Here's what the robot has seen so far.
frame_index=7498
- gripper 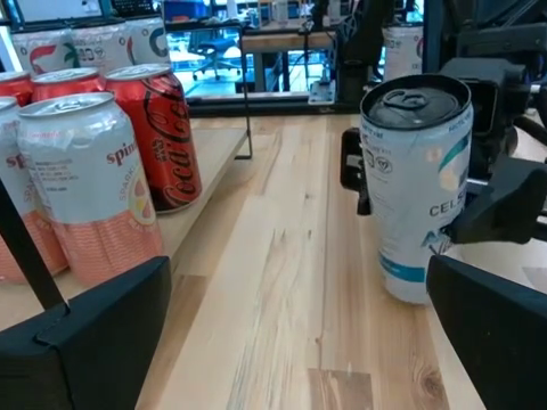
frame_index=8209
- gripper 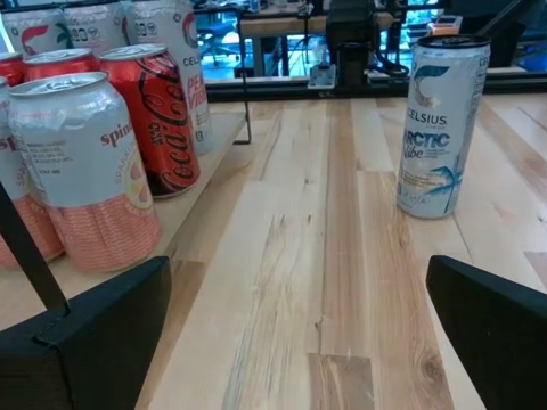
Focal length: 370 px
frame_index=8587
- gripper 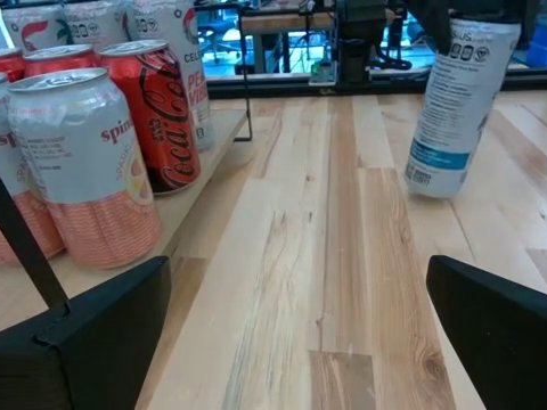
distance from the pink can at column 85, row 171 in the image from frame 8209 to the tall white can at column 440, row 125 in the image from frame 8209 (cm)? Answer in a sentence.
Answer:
I'd say 27.9 centimetres.
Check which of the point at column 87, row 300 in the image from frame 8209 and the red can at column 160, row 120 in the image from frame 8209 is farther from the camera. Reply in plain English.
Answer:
The red can at column 160, row 120 in the image from frame 8209, I'd say.
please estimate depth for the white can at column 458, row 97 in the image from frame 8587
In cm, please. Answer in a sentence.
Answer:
I'd say 31.8 centimetres.
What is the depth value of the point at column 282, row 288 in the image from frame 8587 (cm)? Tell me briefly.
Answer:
30.4 centimetres, roughly.
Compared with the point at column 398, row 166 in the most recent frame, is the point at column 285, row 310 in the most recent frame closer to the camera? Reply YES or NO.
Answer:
YES
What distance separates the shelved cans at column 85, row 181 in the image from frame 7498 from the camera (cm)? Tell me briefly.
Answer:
About 22.1 centimetres.
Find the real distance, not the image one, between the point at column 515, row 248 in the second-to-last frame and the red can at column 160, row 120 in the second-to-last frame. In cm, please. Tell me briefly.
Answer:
approx 33.0 centimetres
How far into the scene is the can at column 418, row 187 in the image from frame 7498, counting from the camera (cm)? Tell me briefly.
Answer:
Depth: 21.8 centimetres.
